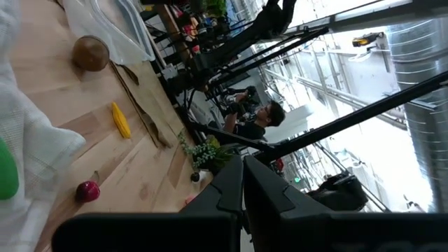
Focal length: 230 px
> If the camera pans left, will the brown kiwi-like ball drift toward the middle of the frame?
yes
> If you cut the photo in half but wanted to keep the yellow toy banana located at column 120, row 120, which half would you throw away, right or left?
right
